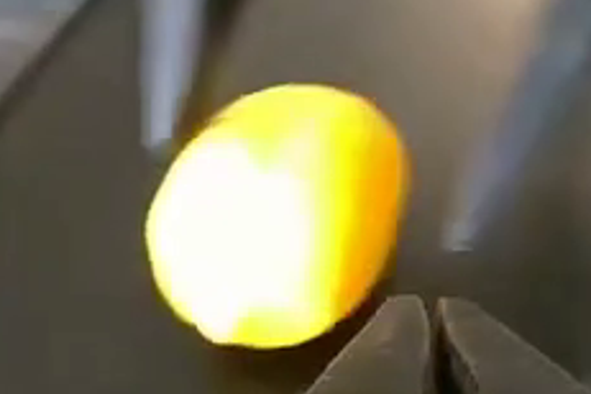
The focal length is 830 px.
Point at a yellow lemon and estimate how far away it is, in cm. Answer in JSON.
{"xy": [272, 223], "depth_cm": 15.5}
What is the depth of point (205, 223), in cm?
15.5
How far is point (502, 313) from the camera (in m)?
0.190
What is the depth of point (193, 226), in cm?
15.6
